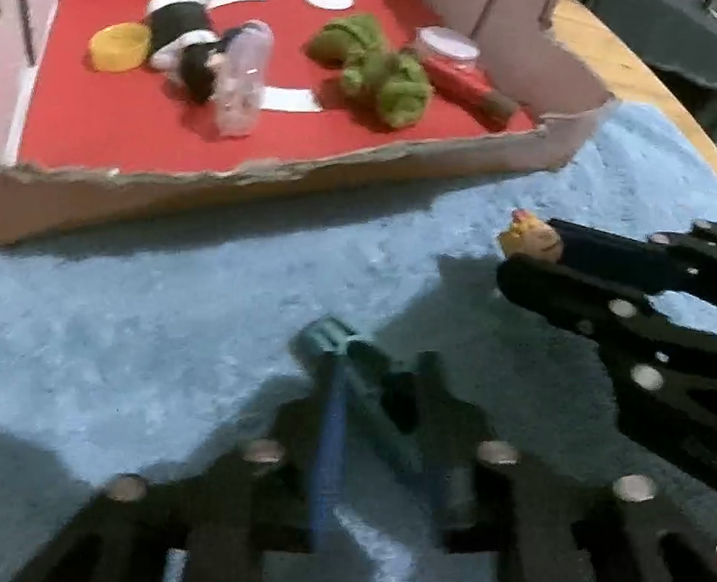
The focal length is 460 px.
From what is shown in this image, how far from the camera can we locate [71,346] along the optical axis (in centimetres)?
12.1

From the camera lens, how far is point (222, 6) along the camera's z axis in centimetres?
22.4

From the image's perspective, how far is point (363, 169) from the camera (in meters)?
0.145

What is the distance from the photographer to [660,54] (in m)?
0.807

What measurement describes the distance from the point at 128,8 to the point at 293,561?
0.279 meters

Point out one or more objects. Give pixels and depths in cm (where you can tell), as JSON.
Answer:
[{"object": "green plush toy", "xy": [377, 70], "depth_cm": 18.2}, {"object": "clear bottle", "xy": [247, 78]}, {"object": "yellow cup", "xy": [120, 47], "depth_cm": 17.1}]

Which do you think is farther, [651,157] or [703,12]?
[703,12]

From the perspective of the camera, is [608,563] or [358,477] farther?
[358,477]

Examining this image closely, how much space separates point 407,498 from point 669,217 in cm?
24.8

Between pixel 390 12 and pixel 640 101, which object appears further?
pixel 640 101

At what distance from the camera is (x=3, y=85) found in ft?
0.437

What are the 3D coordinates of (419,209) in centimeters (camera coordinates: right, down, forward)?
(2.5, -3.4, 18.5)

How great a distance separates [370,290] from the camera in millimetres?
161

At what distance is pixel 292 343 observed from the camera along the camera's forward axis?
144 millimetres

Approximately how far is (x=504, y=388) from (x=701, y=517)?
0.125 metres

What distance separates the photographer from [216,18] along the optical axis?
0.216 metres

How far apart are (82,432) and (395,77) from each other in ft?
0.595

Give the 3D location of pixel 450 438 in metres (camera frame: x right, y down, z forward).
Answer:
(0.018, 0.030, 0.087)
